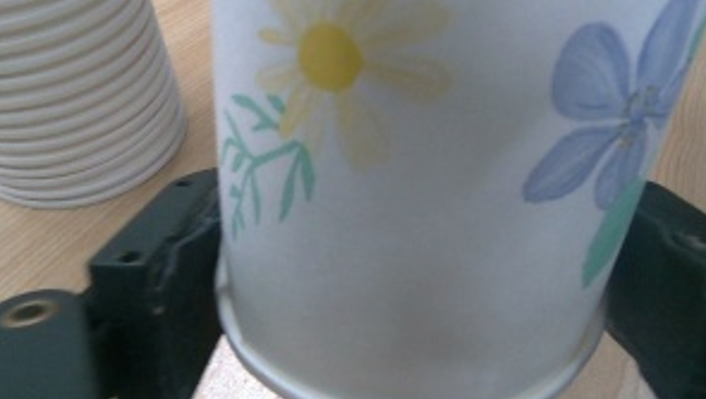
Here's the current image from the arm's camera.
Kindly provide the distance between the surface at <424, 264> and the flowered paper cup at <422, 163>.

about 1.3 centimetres

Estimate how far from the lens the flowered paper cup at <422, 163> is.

about 5.6 centimetres

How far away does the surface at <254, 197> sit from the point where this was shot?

about 6.8 centimetres

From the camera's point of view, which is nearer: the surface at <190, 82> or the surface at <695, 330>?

the surface at <695, 330>

